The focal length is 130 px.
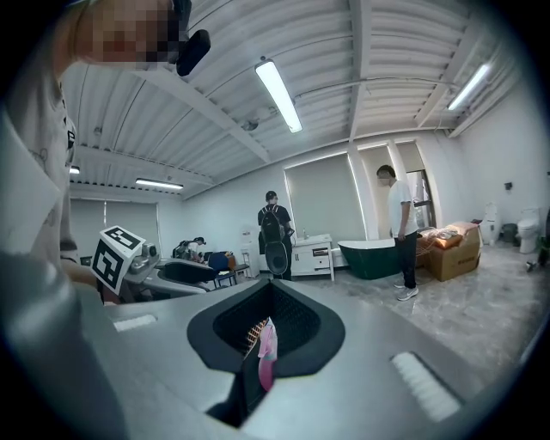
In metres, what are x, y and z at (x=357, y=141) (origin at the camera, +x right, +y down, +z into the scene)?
(1.878, -1.689, 2.378)

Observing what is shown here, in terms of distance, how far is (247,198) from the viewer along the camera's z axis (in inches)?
134.46

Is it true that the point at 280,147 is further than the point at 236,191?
No

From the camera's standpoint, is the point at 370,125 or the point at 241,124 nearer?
the point at 241,124

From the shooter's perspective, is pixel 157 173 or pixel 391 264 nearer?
pixel 391 264

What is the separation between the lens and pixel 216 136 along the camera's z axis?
1.954 meters

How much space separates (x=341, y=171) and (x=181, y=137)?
10.632 ft

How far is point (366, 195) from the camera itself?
7.766 feet

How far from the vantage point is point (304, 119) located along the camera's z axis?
6.229 feet

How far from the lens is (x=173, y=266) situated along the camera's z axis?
7.34 inches

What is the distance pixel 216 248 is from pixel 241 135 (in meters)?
3.264

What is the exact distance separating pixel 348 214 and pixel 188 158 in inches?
144.49

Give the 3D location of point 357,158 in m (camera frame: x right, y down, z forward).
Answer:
(1.826, -1.267, 2.410)

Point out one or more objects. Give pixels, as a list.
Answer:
- bottle (266, 353)

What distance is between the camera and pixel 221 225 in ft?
12.253

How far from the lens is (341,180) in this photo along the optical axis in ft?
8.751

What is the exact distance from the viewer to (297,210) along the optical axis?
3.024 meters

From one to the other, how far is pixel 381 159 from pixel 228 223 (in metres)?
4.223
